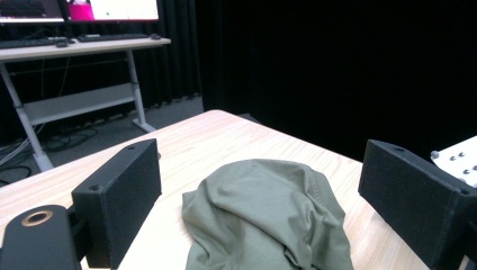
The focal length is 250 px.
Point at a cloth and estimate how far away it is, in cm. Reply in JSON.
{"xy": [264, 219], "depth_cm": 21.9}
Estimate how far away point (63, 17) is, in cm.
154.0
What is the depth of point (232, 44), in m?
1.56
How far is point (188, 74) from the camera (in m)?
2.67
